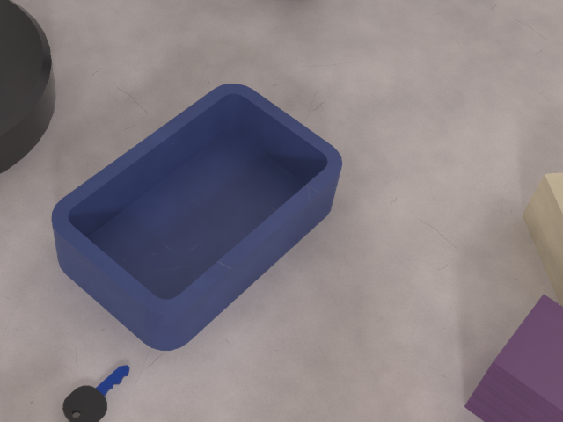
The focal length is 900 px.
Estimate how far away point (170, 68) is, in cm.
54.7
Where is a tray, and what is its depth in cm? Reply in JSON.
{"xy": [195, 214], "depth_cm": 47.9}
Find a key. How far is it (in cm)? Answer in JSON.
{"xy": [92, 398], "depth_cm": 41.0}
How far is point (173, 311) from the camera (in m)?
0.41
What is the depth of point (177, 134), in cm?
47.3
